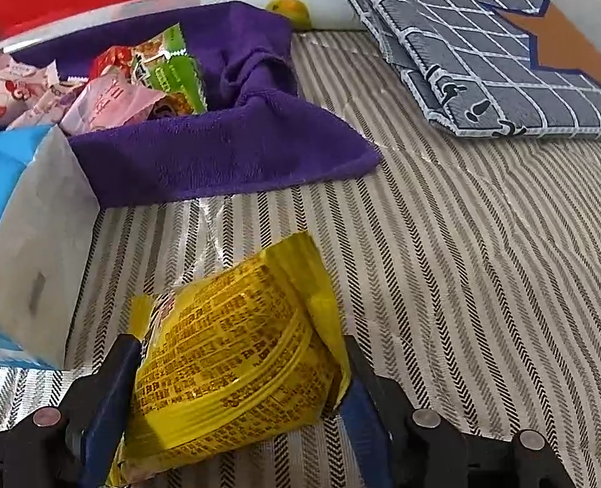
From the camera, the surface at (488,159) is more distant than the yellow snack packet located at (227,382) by 11.6cm.
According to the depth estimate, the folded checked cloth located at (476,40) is 25.3cm from the camera.
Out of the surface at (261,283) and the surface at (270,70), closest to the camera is the surface at (261,283).
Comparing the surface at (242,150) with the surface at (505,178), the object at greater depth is the surface at (505,178).
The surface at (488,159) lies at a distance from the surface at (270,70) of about 13.1cm.
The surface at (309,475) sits 9.8cm from the camera.
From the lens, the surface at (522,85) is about 21.7cm away.
